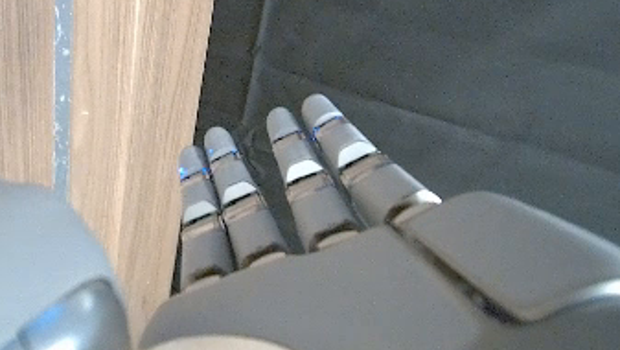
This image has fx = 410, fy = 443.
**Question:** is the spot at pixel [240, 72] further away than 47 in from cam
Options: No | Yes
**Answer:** No

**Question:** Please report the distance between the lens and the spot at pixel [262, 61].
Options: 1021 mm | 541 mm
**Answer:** 541 mm

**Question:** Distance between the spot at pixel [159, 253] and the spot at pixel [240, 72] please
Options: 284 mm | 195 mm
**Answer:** 284 mm

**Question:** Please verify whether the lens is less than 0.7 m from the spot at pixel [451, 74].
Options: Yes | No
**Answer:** Yes

